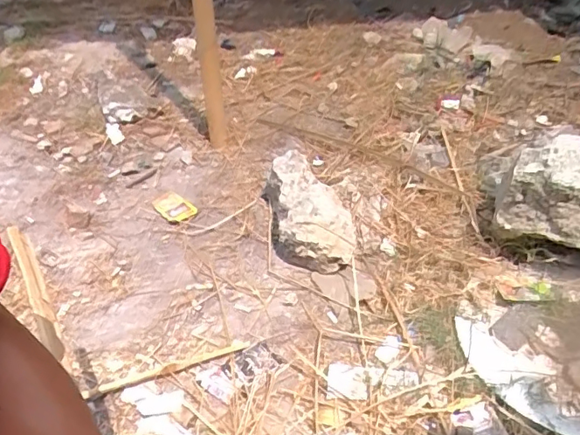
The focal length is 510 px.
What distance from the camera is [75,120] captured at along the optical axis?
140.7cm

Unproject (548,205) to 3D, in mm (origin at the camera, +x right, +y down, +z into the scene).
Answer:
(475, -22, 921)

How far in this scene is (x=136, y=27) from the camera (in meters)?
1.74

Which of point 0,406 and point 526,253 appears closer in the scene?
point 0,406

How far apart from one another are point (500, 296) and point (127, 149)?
954 millimetres

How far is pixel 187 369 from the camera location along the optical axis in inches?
34.22

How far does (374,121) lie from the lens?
1.41 meters

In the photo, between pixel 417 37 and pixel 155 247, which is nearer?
pixel 155 247

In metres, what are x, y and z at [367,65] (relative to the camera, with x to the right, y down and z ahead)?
(0.242, -0.474, 1.591)

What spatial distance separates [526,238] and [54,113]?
4.053ft

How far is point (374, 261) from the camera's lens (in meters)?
1.07

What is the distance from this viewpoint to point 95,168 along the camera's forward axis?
126.0 cm

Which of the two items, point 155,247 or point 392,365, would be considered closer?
point 392,365

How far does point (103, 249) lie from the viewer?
43.01 inches

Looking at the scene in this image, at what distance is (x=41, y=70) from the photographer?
154.5cm

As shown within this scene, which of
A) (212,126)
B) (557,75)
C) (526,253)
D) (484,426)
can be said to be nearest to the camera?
(484,426)

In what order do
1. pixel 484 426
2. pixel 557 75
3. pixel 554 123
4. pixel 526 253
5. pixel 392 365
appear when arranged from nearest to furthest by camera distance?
pixel 484 426 < pixel 392 365 < pixel 526 253 < pixel 554 123 < pixel 557 75

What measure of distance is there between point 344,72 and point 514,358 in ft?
3.65

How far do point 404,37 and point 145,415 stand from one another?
145.0 cm

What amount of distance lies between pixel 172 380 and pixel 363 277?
16.48 inches

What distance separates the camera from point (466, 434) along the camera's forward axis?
2.441 feet

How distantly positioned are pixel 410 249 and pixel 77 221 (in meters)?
0.72

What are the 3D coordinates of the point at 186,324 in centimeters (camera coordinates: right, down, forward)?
(-19.2, 19.9, 95.8)
